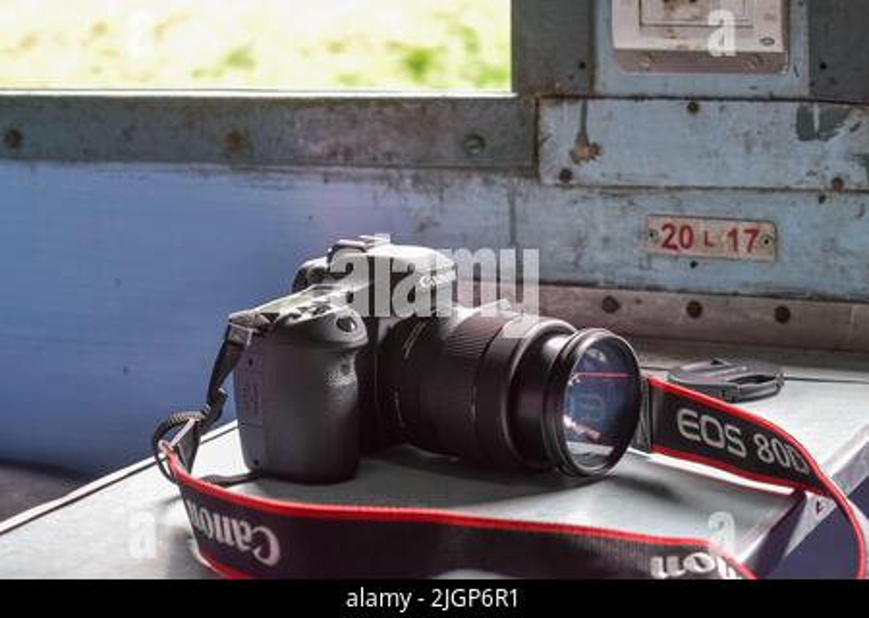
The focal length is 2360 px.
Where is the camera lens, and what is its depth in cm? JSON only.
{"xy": [512, 391], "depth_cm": 120.6}
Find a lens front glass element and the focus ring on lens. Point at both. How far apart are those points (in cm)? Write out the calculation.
Lens front glass element: at (601, 404), depth: about 123.9 cm
Focus ring on lens: at (503, 389), depth: about 120.1 cm
Difference across the image: about 5.4 cm
Depth difference = 123.9 - 120.1 = 3.8 cm
Straight-line distance = sqrt(difference across the image^2 + depth difference^2) = sqrt(5.4^2 + 3.8^2) = 6.6 cm
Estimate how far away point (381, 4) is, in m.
1.749
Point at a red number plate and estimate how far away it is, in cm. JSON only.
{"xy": [713, 238], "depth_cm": 148.3}
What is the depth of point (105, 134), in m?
1.619
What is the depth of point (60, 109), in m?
1.628
